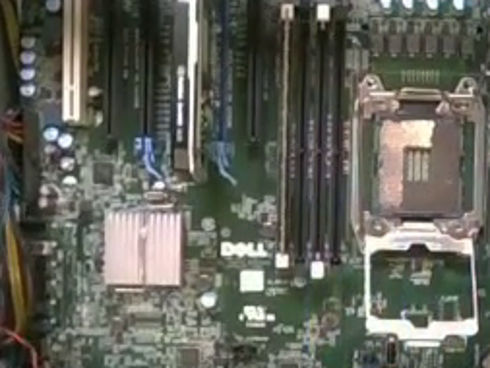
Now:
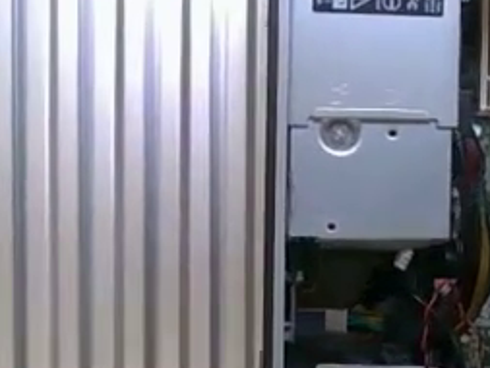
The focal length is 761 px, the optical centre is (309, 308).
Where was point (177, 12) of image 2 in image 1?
out of view
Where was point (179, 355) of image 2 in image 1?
out of view
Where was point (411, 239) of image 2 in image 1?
out of view
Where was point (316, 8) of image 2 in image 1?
out of view
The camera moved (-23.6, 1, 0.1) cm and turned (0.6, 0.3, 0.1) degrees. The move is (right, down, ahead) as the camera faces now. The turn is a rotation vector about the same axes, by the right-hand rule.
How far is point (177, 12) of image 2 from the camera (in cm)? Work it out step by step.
Same point in image 1: out of view, so can't triangulate
Estimated depth ≈ 45.5 cm
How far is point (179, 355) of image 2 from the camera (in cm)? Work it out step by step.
Same point in image 1: out of view, so can't triangulate
Estimated depth ≈ 46.6 cm
